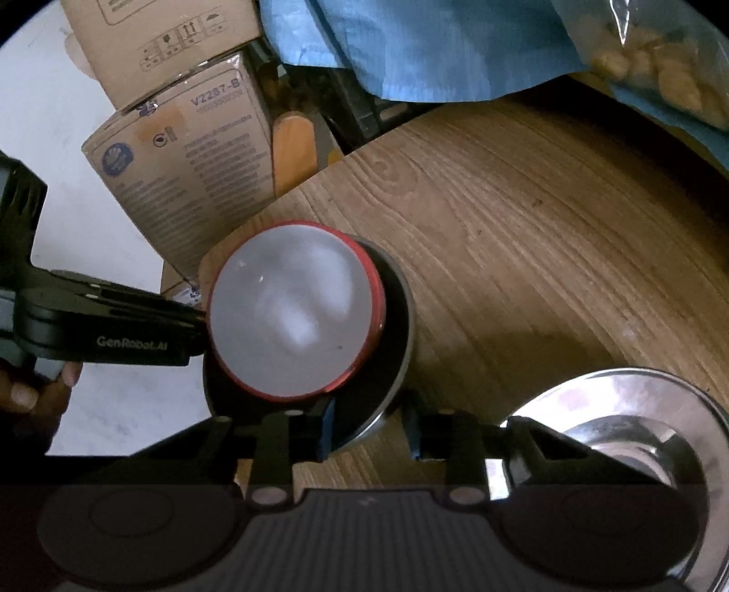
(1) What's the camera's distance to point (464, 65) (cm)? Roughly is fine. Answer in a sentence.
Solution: The camera sees point (464, 65) at a depth of 23 cm.
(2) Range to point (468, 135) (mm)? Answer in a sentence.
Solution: The range from the camera to point (468, 135) is 256 mm.
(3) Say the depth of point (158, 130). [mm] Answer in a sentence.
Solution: In camera coordinates, point (158, 130) has a depth of 261 mm.
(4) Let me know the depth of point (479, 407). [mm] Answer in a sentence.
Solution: The range from the camera to point (479, 407) is 164 mm.
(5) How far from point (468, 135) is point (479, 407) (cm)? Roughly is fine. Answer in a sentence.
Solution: A string stretched from point (479, 407) to point (468, 135) would measure 22 cm.
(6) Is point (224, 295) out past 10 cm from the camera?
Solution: Yes
